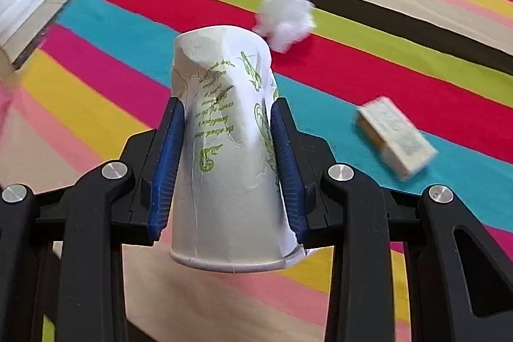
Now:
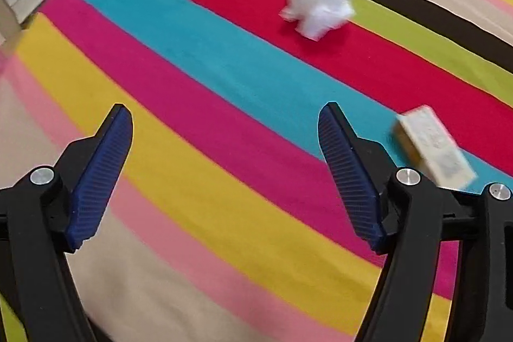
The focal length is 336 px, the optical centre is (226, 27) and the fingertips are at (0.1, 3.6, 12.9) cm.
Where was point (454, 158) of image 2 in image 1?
[414, 138]
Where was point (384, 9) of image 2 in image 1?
[343, 19]
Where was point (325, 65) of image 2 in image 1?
[292, 73]
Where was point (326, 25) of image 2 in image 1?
[291, 39]
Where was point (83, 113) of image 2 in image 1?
[88, 132]
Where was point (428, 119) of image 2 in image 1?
[386, 108]
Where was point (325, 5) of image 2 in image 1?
[287, 22]
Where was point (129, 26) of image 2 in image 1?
[120, 54]
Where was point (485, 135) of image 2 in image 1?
[444, 116]
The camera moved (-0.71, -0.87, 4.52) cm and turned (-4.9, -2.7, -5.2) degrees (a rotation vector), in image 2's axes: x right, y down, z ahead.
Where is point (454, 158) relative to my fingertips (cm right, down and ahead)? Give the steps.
Same point in image 1: (414, 138)
Lens distortion: too large to triangulate
Estimated depth ≈ 16.8 cm
Right of the camera ≈ 14.9 cm
Down from the camera ≈ 8.5 cm
From the fingertips = (right, down, depth) − fingertips = (14.9, 8.5, 16.8) − (0.1, 3.6, 12.9) = (14.8, 4.9, 3.9) cm
Between the fingers? no
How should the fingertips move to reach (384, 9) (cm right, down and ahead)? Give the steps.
Same point in image 1: (343, 19)
Lens distortion: too large to triangulate
Estimated depth ≈ 30.0 cm
Right of the camera ≈ 15.4 cm
Down from the camera ≈ -1.7 cm
From the fingertips = (right, down, depth) − fingertips = (15.4, -1.7, 30.0) − (0.1, 3.6, 12.9) = (15.3, -5.3, 17.1) cm
Between the fingers? no
